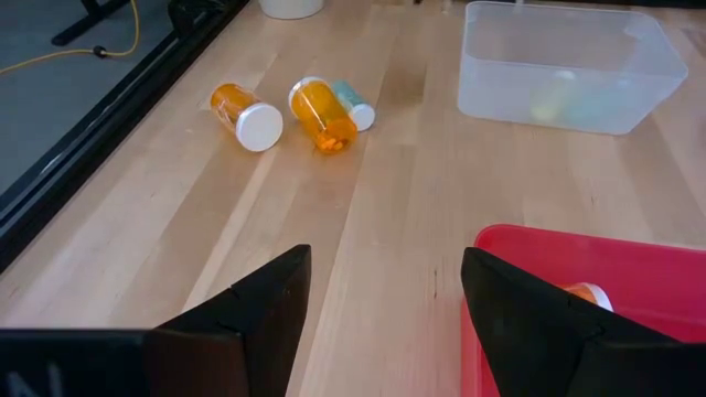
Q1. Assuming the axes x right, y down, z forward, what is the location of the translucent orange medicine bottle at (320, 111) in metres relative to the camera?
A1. (-0.033, -0.083, 0.330)

